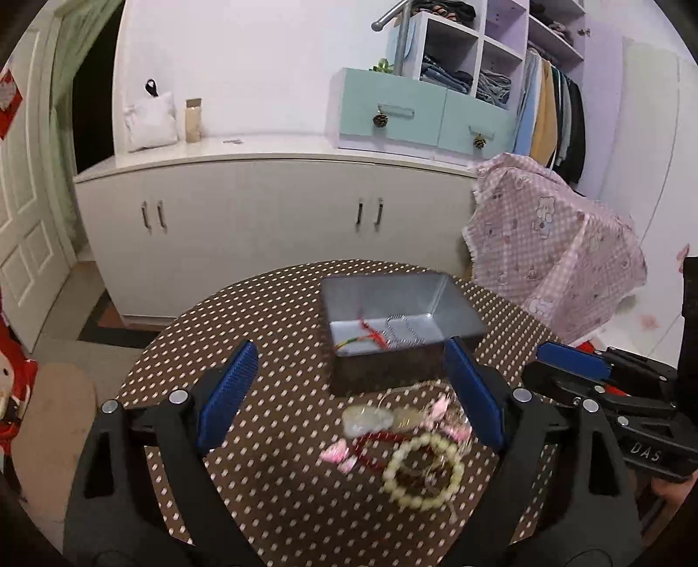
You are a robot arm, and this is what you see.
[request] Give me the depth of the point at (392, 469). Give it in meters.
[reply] Around 0.160 m.
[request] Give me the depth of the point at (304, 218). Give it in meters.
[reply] Around 0.865 m.
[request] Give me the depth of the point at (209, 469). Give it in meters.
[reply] Around 0.144 m.
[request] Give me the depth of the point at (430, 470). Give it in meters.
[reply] Around 0.168 m.
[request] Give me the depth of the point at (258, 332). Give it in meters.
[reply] Around 0.271 m.
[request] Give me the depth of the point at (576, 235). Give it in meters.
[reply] Around 0.543 m.
